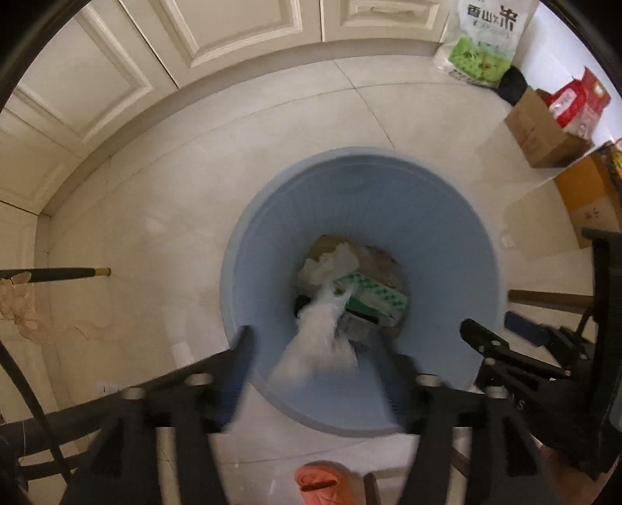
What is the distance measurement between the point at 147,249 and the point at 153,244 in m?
0.019

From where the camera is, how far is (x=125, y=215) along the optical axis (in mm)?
451

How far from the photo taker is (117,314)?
1.353 ft

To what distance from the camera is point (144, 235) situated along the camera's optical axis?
43.8 centimetres

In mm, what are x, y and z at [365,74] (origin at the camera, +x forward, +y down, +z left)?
(486, -524, -148)

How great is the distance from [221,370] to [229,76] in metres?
0.624

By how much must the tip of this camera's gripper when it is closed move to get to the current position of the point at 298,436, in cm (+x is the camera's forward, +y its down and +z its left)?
(22.7, 26.1, 2.1)

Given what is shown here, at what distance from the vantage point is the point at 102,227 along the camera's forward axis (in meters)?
0.452

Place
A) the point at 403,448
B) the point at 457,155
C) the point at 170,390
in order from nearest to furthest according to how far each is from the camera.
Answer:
the point at 170,390
the point at 403,448
the point at 457,155

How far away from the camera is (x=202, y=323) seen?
402 mm

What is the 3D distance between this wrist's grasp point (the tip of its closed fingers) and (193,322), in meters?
0.351

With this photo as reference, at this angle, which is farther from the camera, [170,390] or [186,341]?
[186,341]

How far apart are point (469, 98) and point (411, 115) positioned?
0.891 feet

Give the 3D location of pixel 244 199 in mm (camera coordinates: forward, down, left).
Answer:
(437, -132, 124)

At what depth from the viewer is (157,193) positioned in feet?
1.488

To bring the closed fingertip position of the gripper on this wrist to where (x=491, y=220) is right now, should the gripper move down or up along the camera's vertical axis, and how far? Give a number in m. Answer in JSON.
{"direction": "up", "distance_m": 0.138}

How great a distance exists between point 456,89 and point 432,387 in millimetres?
804

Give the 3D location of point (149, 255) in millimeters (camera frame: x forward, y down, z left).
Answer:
(430, -30, 337)

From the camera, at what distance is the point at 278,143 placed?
0.455m

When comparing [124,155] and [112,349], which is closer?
[112,349]

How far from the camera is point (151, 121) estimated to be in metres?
0.442

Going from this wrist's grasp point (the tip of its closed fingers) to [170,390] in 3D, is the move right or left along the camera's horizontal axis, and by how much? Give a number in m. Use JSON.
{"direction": "left", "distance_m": 0.049}

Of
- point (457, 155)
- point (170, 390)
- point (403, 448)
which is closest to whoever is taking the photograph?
point (170, 390)

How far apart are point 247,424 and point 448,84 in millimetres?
992

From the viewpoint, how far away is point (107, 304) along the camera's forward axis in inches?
16.44

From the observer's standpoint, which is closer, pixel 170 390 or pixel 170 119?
pixel 170 390

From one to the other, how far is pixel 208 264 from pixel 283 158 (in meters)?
0.251
